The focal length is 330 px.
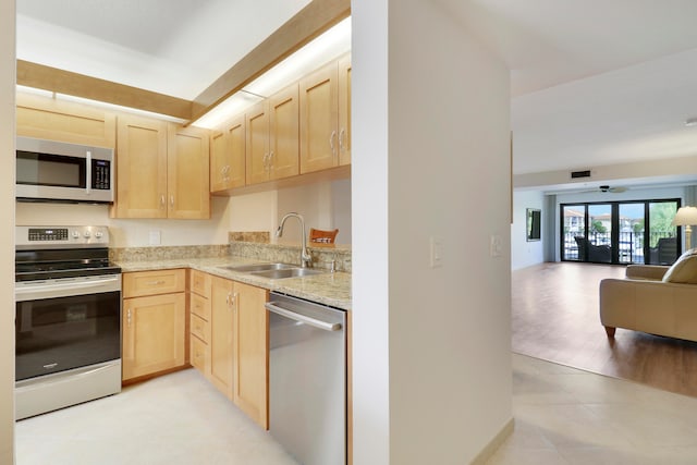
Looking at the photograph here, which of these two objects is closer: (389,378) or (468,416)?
(389,378)

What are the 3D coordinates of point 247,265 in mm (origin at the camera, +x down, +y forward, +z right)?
(273, 2785, -841)

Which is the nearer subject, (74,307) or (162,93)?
(74,307)

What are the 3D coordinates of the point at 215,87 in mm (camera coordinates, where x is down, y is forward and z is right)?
(-1173, 2701, -1080)

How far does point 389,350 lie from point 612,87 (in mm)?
3228

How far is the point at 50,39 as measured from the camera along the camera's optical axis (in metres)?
2.23

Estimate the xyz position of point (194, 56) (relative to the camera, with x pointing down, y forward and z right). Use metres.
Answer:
(-1.28, 2.43, -1.12)

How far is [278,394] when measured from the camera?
1757mm

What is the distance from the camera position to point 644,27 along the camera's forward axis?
5.08 ft

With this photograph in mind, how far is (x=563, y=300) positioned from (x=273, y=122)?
5392 mm

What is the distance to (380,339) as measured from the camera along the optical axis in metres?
1.21

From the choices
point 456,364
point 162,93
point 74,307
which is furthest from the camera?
point 162,93

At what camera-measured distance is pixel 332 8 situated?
5.07 ft

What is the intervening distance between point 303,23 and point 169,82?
170 cm

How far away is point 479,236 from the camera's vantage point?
175 cm

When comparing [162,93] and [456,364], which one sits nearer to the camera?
[456,364]

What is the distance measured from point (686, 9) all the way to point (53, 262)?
409 cm

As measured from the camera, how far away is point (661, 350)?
10.8 feet

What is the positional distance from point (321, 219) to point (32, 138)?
2.18 metres

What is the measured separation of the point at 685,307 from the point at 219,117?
4.74 meters

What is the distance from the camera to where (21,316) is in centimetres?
210

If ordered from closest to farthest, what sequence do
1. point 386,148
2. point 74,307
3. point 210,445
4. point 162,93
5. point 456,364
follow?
point 386,148 → point 456,364 → point 210,445 → point 74,307 → point 162,93

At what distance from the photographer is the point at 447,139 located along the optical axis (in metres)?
1.50
